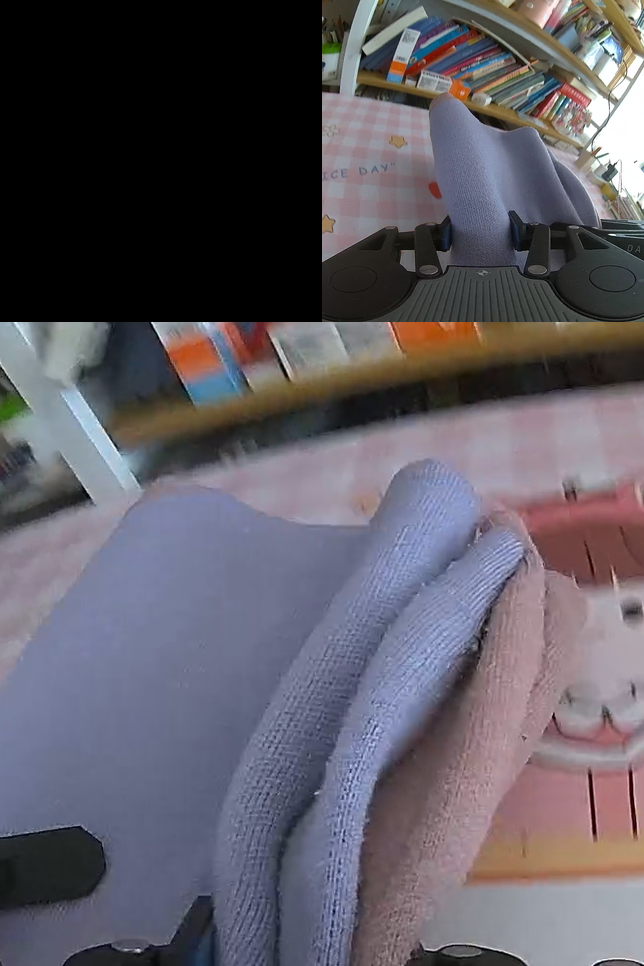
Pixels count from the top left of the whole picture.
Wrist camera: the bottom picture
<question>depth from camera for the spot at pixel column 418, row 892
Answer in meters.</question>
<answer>0.113 meters</answer>
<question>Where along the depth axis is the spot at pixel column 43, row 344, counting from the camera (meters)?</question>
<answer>0.512 meters</answer>
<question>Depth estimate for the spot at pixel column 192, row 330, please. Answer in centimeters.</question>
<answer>50.3 centimeters</answer>
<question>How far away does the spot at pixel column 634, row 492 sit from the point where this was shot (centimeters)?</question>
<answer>33.9 centimeters</answer>
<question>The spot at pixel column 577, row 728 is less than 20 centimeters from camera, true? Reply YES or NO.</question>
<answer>NO</answer>
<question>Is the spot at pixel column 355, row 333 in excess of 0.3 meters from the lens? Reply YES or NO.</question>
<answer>YES</answer>
